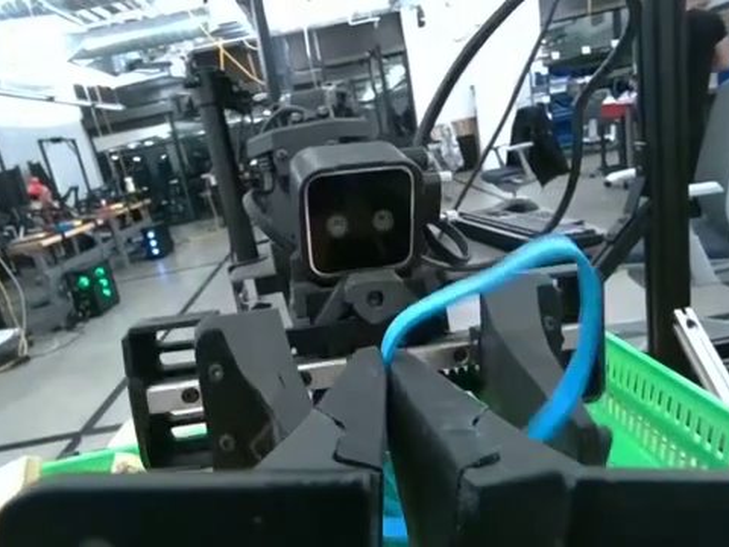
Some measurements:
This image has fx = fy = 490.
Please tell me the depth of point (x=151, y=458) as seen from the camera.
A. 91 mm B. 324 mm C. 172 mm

C

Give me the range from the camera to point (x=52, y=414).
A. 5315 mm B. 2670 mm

B

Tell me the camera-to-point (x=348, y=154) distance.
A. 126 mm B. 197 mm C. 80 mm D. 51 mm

B

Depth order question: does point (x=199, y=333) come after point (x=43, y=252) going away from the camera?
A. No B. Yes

A

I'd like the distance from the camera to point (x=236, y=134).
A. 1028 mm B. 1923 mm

A

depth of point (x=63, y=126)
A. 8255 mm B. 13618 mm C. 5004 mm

C

